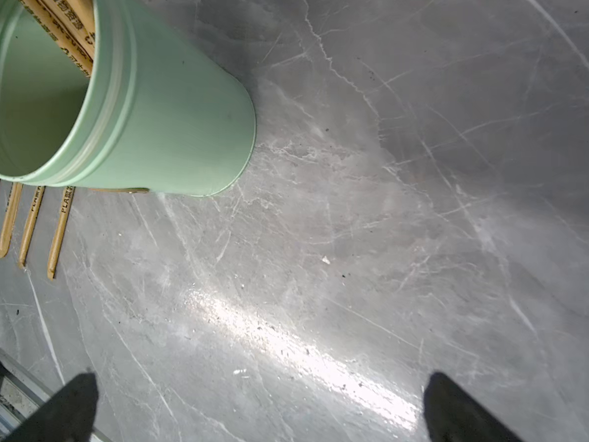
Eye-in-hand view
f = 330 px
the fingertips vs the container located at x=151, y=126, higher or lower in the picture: Lower
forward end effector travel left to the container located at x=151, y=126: 10 centimetres
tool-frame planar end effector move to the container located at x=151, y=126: Left 5 centimetres, then up 5 centimetres
